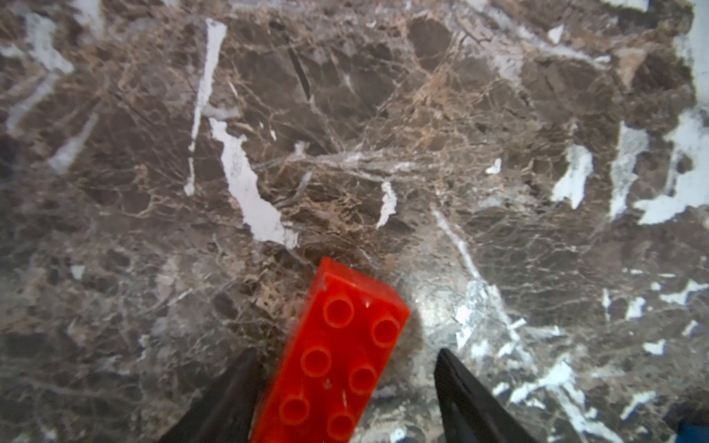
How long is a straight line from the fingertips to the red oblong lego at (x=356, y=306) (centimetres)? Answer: I estimate 3.2 centimetres.
